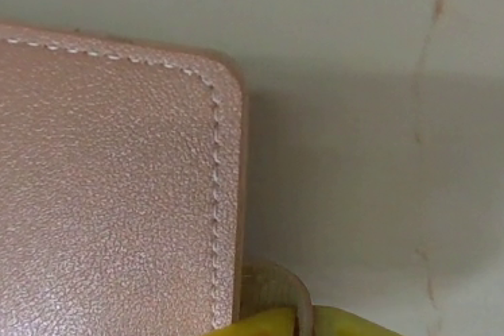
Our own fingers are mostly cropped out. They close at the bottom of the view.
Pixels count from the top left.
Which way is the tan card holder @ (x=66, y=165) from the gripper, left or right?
My answer: left.
